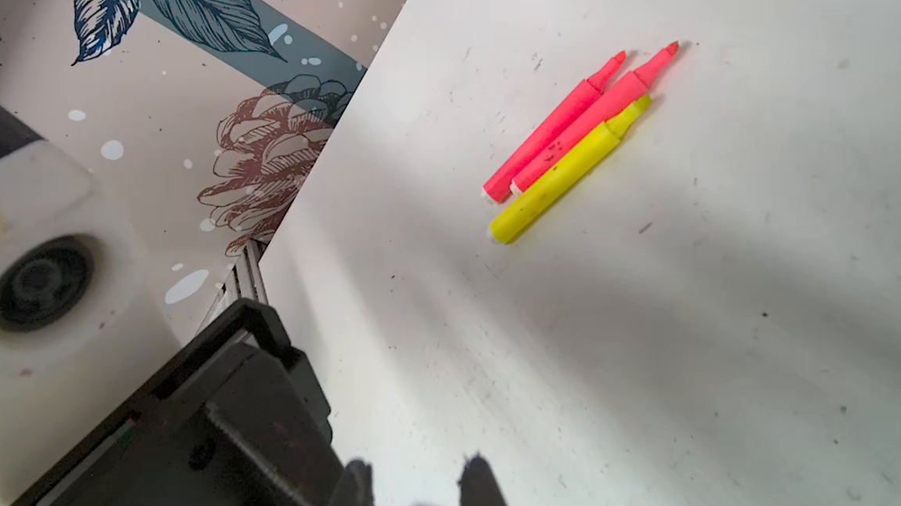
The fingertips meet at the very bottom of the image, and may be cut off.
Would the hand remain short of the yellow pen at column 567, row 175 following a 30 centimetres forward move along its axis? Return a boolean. False
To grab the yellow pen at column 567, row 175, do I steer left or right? right
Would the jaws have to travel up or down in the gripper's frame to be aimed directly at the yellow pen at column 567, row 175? Down
